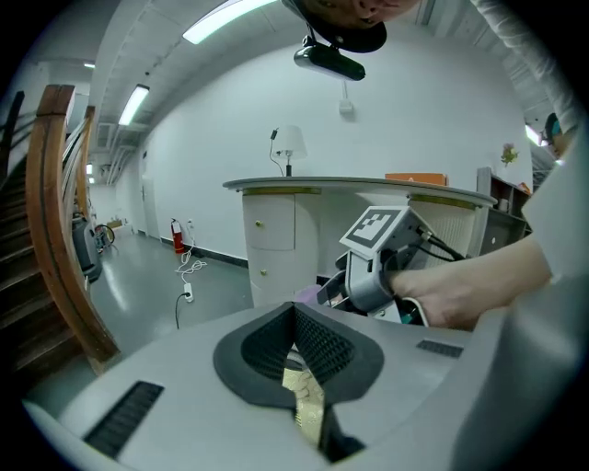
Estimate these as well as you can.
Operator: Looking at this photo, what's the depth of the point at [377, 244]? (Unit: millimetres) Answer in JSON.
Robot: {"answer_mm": 115}
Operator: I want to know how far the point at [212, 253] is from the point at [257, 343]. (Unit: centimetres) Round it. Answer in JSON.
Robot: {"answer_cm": 171}
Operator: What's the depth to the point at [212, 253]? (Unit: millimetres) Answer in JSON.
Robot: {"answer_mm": 1483}
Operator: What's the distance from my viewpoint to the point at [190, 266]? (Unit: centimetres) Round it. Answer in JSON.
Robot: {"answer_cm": 130}
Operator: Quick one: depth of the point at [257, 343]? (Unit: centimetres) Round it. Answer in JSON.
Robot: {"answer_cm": 6}
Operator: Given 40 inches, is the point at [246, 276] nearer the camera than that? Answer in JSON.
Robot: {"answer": false}
